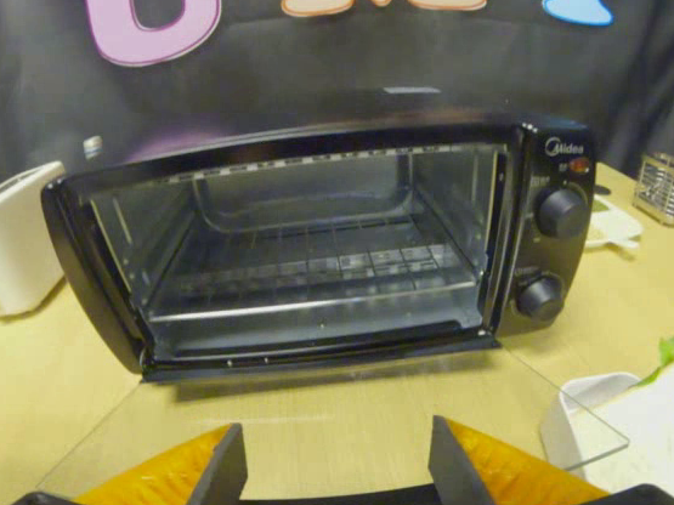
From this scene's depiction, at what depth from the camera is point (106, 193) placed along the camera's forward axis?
196 millimetres

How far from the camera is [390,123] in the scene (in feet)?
0.65

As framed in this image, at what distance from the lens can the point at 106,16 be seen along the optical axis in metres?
0.50

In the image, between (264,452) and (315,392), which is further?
(315,392)

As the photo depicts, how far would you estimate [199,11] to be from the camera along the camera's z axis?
521mm

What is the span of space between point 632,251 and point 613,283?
0.10m

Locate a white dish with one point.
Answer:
(573,404)

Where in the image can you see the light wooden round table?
(9, 404)

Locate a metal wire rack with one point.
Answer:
(312, 277)

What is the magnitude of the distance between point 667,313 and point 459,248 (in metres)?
0.25

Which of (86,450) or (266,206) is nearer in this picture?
(86,450)

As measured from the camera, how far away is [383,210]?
0.43m

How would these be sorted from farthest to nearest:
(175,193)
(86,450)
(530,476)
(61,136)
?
(61,136)
(175,193)
(86,450)
(530,476)

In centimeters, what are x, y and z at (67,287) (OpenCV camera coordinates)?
(-36.9, 4.8, 45.3)

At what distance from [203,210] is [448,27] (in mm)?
534

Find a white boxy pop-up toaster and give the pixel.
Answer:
[3, 237]

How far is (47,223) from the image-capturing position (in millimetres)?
190

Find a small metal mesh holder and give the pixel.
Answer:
[667, 186]

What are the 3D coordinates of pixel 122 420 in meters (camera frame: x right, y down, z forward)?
(-0.171, 0.148, 0.253)

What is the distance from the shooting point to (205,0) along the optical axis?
51.0 cm

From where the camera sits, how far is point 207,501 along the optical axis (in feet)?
0.28

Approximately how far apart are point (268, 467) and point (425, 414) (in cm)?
11.4
